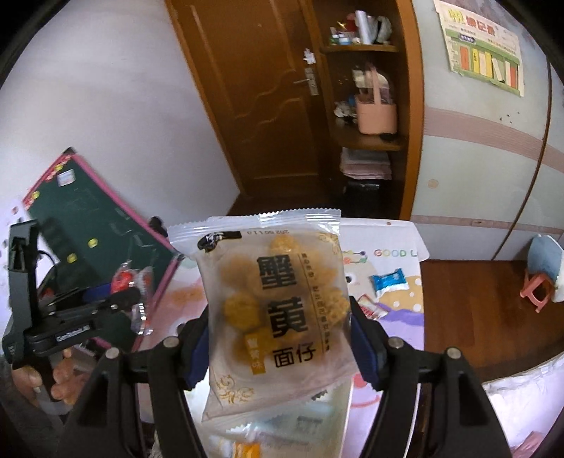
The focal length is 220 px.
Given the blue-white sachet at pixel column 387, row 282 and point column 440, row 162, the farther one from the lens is point column 440, row 162.
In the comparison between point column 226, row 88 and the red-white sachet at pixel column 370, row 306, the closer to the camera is the red-white sachet at pixel column 370, row 306.
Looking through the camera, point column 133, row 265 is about 67.4 cm away.
